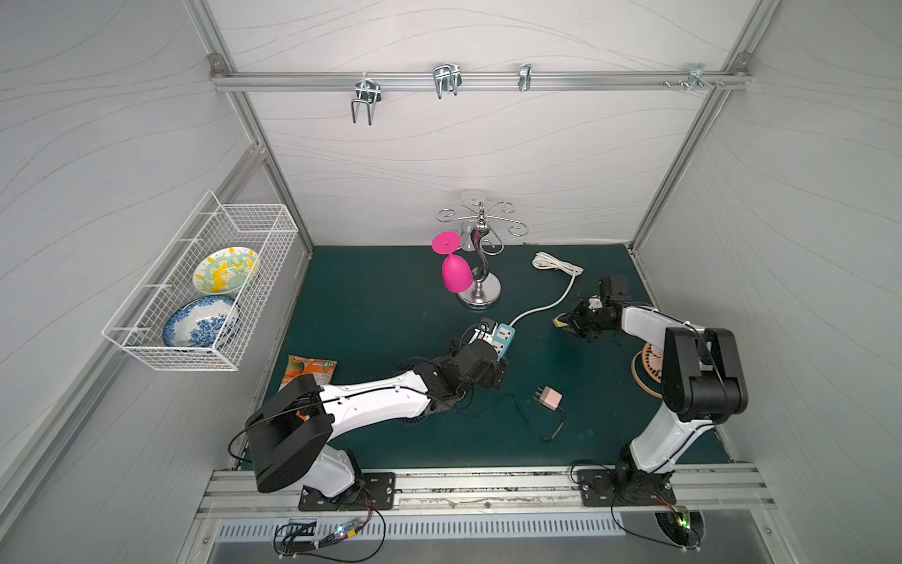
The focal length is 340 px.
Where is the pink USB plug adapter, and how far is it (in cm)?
(548, 395), 86.6 cm
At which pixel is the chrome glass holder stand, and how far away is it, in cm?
(484, 291), 112.0 cm
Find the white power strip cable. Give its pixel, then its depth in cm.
(541, 260), 115.9 cm
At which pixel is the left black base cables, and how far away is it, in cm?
(284, 546), 68.7 cm
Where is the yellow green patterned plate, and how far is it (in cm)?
(225, 271), 71.7 cm
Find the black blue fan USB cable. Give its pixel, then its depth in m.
(514, 396), 0.885 m
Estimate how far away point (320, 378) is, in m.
0.895
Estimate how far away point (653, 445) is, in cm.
60.7
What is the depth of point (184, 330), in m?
0.620
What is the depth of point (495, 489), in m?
0.764
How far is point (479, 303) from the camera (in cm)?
111.1
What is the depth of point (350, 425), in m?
0.477
